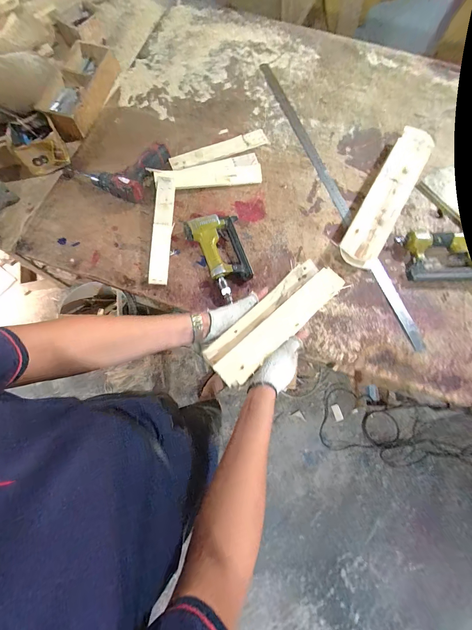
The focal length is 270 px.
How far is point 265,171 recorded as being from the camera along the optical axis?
0.76 metres

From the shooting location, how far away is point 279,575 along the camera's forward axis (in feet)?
3.56

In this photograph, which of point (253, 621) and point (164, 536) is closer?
point (164, 536)

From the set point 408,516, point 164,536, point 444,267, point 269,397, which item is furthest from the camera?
point 408,516

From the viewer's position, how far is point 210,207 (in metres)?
0.74

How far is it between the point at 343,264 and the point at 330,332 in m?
0.18

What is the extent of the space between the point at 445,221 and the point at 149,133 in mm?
857

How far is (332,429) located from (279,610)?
2.320ft

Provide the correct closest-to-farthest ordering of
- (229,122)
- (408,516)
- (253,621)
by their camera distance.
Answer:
(229,122) → (253,621) → (408,516)

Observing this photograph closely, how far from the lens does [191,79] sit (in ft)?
2.71

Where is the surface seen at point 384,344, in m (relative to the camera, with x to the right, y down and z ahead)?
(0.352, 0.069, 0.644)

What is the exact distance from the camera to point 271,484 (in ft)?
3.92

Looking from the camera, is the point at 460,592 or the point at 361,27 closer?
the point at 460,592

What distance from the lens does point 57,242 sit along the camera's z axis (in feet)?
2.32

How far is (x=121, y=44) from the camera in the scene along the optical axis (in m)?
0.87

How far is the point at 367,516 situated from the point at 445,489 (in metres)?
0.35

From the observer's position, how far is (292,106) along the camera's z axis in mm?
796

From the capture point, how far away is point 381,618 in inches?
42.43

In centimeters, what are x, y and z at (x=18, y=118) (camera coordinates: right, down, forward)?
(-58.5, -52.9, 73.2)

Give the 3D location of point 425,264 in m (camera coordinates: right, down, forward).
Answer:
(0.471, -0.125, 0.676)

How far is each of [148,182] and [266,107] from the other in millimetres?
417

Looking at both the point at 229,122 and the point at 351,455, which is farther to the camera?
the point at 351,455

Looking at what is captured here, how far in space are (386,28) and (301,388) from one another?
1.58m
